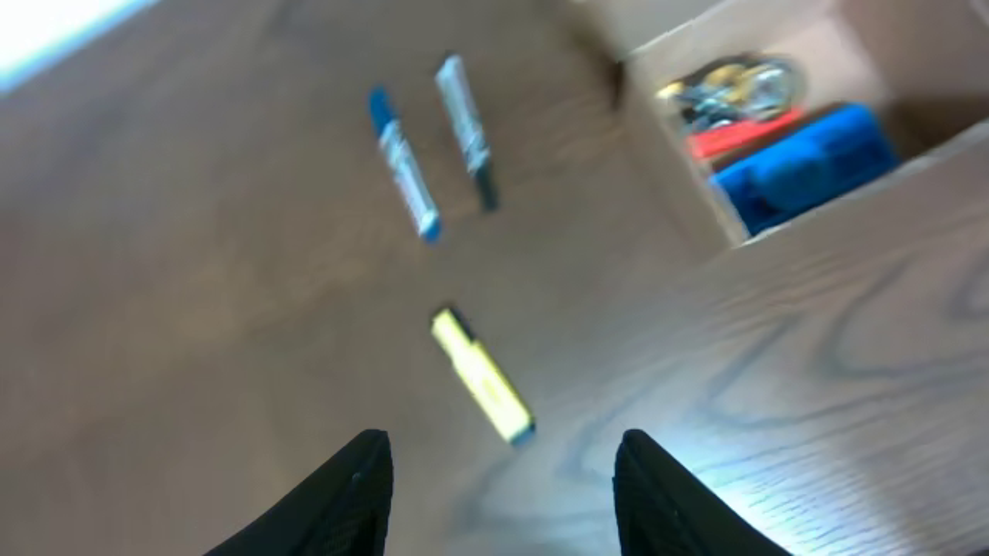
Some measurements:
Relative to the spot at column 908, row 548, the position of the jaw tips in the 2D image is higher.
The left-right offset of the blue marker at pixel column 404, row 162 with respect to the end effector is 3.2 inches to the left.
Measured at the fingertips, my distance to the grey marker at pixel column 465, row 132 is 14.5 inches.
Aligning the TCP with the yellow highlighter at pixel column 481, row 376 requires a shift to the left.
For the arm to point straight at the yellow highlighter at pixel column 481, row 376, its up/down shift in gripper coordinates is 6.7 inches down.
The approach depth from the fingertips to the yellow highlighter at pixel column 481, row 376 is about 9.8 inches.
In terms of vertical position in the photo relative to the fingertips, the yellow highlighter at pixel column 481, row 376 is further up.
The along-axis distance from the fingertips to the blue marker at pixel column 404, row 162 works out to 14.1 inches.
